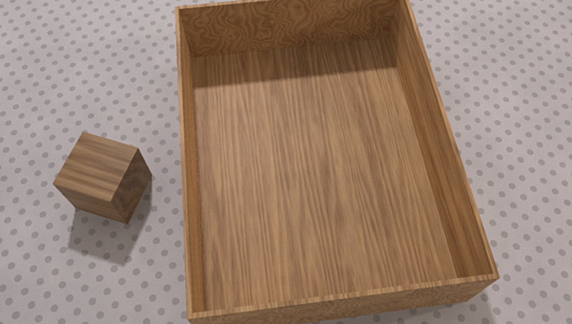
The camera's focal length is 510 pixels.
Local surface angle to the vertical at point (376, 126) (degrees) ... 90
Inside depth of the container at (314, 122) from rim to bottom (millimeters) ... 56
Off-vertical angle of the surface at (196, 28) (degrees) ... 0
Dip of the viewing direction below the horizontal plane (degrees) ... 62
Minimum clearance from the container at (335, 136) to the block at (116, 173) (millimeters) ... 31
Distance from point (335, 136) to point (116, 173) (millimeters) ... 161
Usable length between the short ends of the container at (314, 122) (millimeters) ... 220
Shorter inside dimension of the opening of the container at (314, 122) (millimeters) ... 167
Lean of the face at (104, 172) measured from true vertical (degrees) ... 90
